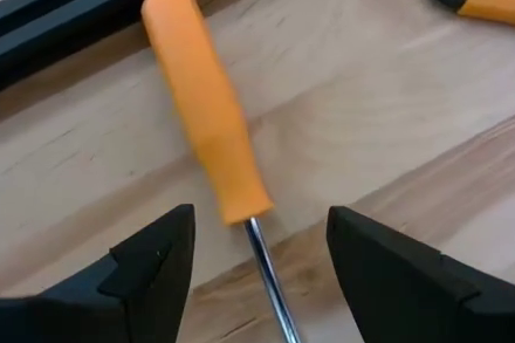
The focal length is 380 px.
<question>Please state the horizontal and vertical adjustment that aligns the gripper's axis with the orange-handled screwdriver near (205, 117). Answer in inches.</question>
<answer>left 0.8 in, up 0.9 in</answer>
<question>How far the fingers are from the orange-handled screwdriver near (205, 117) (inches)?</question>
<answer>1.7 in</answer>
